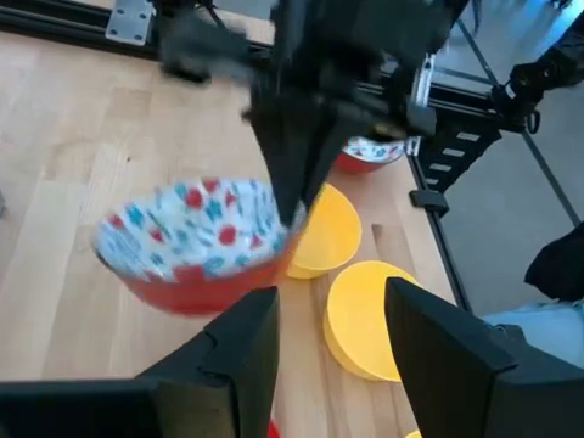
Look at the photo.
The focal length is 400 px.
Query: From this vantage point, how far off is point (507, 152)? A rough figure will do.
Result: 2211 mm
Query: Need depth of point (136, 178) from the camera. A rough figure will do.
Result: 430 mm
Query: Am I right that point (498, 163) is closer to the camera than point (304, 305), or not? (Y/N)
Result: N
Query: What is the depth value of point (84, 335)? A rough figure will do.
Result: 326 mm
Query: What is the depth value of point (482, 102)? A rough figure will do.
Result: 725 mm
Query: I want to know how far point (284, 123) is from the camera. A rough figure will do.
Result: 232 mm
